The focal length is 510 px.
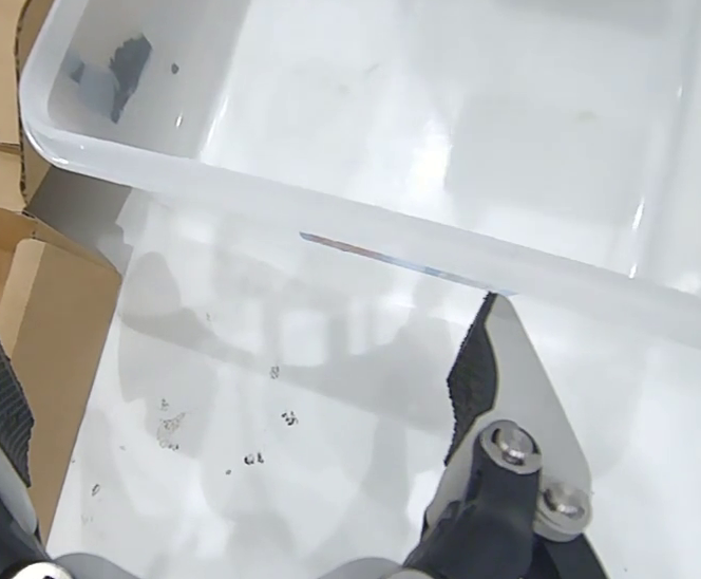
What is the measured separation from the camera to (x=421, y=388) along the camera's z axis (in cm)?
19.9

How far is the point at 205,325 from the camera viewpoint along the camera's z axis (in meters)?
0.198

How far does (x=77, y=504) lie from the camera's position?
187mm

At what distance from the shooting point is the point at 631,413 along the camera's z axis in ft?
0.658

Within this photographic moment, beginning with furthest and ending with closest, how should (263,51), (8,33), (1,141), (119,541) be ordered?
(263,51) > (119,541) > (8,33) > (1,141)

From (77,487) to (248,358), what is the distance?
8.8 cm

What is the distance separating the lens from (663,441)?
20.0 centimetres

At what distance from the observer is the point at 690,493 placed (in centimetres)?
19.8

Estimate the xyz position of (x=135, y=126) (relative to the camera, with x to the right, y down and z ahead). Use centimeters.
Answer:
(-7.2, -5.7, 16.3)

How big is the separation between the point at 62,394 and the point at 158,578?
0.265 feet

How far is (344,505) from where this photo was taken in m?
0.193

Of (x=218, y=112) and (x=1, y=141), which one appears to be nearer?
(x=1, y=141)

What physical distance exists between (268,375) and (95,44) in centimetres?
13.0

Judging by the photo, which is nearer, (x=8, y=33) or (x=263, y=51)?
(x=8, y=33)

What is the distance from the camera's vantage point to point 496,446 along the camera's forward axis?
3.56 inches

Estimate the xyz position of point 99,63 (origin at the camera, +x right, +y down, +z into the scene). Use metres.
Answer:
(-0.070, -0.065, 0.132)

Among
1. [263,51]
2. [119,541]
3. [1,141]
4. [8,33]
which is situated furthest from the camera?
[263,51]

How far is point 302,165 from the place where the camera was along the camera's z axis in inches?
8.13

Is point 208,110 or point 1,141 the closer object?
point 1,141

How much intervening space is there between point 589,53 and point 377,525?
0.196 m

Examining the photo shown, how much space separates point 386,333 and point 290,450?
5.7 centimetres

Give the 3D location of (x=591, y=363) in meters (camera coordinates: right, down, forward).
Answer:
(0.082, 0.026, 0.202)

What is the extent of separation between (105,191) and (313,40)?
10.9 cm
